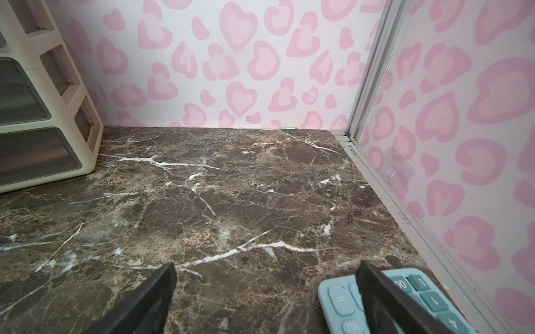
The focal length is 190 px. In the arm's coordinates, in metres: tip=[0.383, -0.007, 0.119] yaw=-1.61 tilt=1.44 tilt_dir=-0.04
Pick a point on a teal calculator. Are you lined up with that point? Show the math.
Teal calculator: at (405, 303)
Spot straight below the gripper: below the picture
Gap right in the picture ≈ 0.049 m
Gap up in the picture ≈ -0.021 m (measured parallel to the ground, though from here the point appears above the landing spot)
Picture right, in the arm's axes = (cos(yaw), sin(yaw)) = (cos(-1.61), sin(-1.61)) = (-0.039, -0.999)
Picture up, in the arm's axes = (-sin(yaw), cos(yaw)) = (0.999, -0.039)
Move = gap right × picture right + gap up × picture up = 0.049 × (-0.039, -0.999) + (-0.021) × (0.999, -0.039) = (-0.023, -0.048) m
Target = tip + move = (0.383, -0.007) + (-0.023, -0.048) = (0.360, -0.055) m
Length of the move = √((-0.023)² + (-0.048)²) = 0.053 m
Lined up (within 0.02 m)? 0.053 ≥ 0.02, so no
